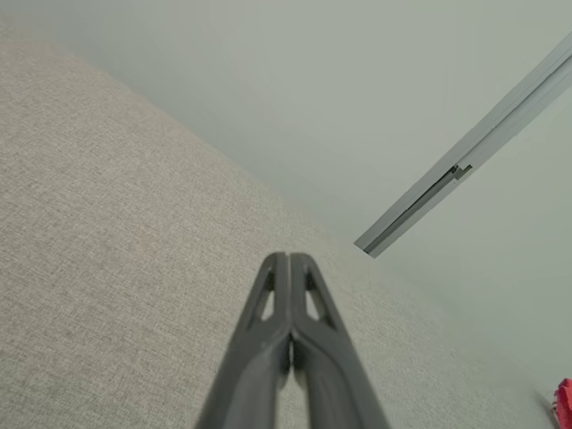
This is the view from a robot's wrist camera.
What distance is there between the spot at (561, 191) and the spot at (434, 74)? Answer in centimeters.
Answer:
34 centimeters.
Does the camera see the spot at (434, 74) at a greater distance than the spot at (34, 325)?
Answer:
Yes.
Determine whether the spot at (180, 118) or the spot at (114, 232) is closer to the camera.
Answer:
The spot at (114, 232).
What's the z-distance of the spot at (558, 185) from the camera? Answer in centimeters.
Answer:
75 centimeters.
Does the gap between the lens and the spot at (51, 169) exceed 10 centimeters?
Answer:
Yes.
